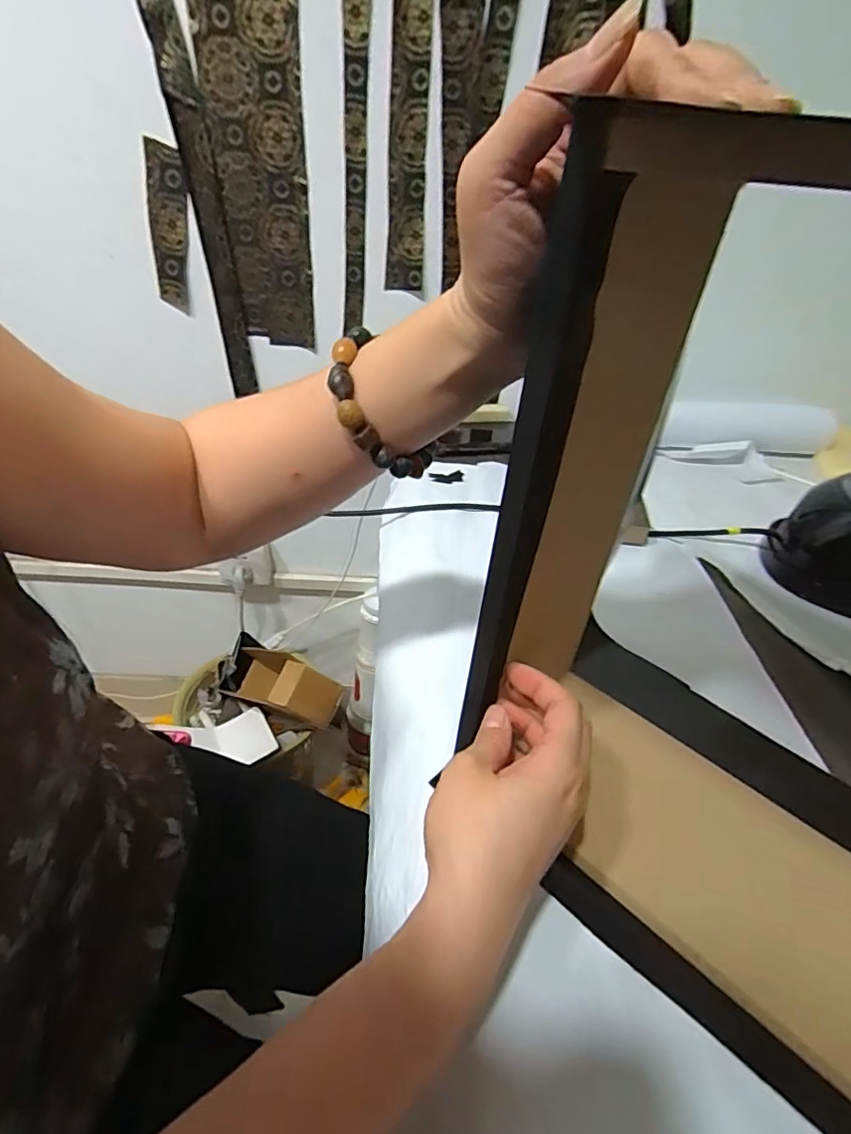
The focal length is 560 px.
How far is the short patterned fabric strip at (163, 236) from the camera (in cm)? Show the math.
Edges: (163, 143), (173, 308)
True span: about 21.0 cm
Span in the image = sqrt((173 - 163)^2 + (308 - 143)^2) = 165 px
Distance from the camera = focal length * true span / span in the image = 560 * 21.0 / 165 = 71.3 cm
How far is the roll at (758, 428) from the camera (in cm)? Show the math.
Edges: (664, 423), (836, 431)
True span: about 24.0 cm
Span in the image = sqrt((836 - 664)^2 + (431 - 423)^2) = 172 px
Distance from the camera = focal length * true span / span in the image = 560 * 24.0 / 172 = 78.1 cm
